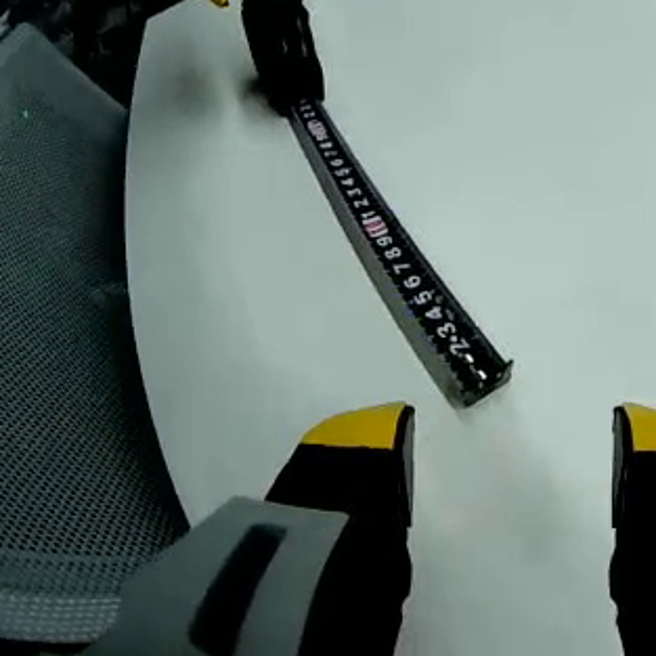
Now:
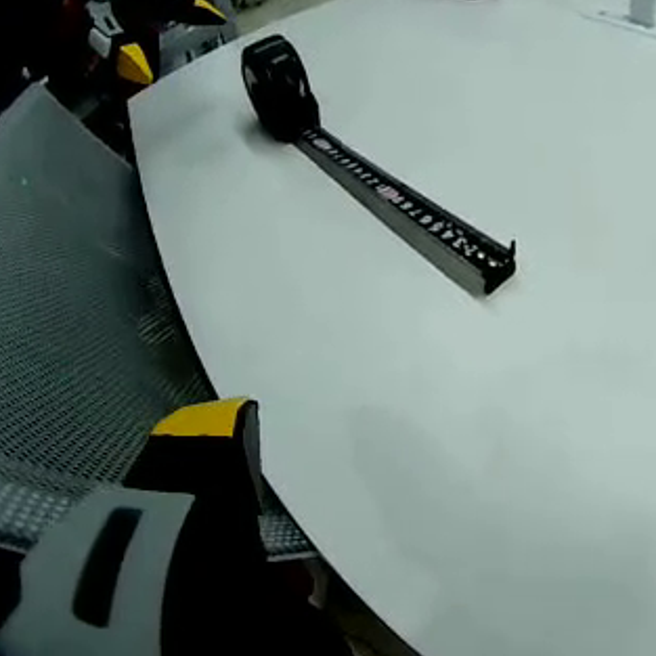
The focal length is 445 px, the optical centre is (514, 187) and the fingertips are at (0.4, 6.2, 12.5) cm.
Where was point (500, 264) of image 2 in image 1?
[490, 377]
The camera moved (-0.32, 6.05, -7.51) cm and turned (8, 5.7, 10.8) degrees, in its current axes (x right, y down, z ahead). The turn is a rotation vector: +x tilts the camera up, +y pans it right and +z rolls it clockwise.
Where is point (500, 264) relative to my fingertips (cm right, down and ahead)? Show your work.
Same point in image 1: (490, 377)
Lens distortion: small
Corrected for the turn = (490, 377) rotated by (-8, -5.7, -10.8) degrees = (487, 463)
Parallax in y = 463 − 264 = 199 px
Pixels from centre = 463 − 187 = 276 px
Depth = (focal length × move down − pixels from centre × move ahead) / parallax = (445 × 6.05 − 276 × (-7.51)) / 199 = (2692.25 − (-2072.76)) / 199 = 4765.01 / 199 = 23.9 cm
Right of the camera = (x − centre x) × depth / focal length = (500 − 514) × 23.9 / 445 = -0.8 cm
Down from the camera = (y − centre y) × depth / focal length = (264 − 187) × 23.9 / 445 = 4.1 cm
Offset = (right, down, depth) − fingertips = (-0.8, 4.1, 23.9) − (0.4, 6.2, 12.5) = (-1.2, -2.1, 11.4) cm
Would closing now pinch that exact spot? no
